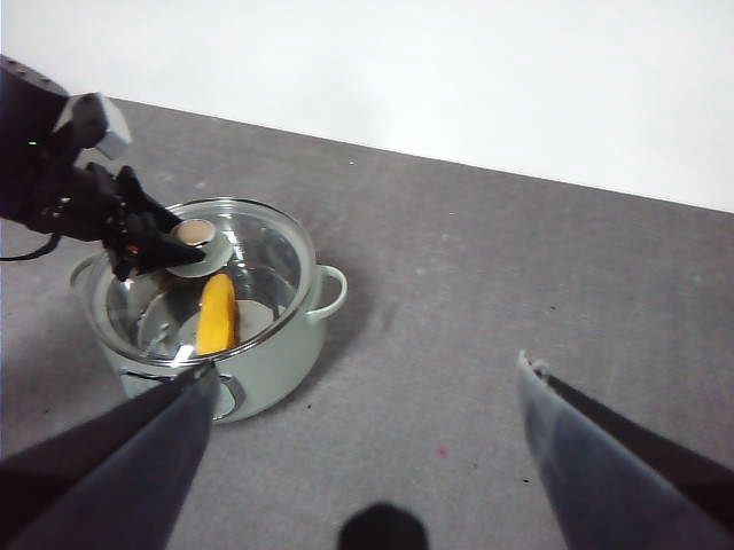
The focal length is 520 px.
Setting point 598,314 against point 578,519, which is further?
point 598,314

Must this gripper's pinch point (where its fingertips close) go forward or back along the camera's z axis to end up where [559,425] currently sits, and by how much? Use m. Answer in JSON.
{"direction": "back", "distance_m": 0.024}

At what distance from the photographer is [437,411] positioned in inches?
23.26

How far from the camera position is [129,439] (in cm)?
8.7

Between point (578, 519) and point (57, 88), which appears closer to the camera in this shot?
point (578, 519)

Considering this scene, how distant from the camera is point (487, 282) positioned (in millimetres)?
723

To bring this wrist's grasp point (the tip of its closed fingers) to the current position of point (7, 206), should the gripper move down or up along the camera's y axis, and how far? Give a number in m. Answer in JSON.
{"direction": "up", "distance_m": 0.078}

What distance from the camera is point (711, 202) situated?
0.82m

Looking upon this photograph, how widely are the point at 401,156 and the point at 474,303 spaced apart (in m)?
0.35

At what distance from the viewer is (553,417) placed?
0.11 meters

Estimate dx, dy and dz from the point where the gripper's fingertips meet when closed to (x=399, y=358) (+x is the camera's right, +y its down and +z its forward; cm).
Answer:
(2.9, 7.9, 50.6)

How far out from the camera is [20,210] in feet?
1.34

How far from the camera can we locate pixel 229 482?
53.5 cm

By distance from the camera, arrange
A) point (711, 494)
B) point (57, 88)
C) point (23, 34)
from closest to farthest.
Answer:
point (711, 494), point (57, 88), point (23, 34)

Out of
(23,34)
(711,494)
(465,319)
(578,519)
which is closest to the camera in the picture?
(711,494)

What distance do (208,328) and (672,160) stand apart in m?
0.71

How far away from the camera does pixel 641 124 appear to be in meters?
0.77

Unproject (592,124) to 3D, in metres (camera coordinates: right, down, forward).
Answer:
(0.330, -0.228, 0.793)

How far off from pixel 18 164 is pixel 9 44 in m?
0.91

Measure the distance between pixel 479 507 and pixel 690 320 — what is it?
385 mm

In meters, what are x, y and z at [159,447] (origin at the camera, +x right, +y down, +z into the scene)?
(-0.041, 0.033, 0.098)

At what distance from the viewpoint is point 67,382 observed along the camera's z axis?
612mm

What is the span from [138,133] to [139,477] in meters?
1.01

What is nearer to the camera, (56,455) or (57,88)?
(56,455)

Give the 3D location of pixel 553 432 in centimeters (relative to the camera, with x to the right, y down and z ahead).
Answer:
(3.8, 3.4, 11.2)

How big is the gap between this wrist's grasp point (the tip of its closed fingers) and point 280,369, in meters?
0.42

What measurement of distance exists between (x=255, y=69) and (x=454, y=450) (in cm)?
72.0
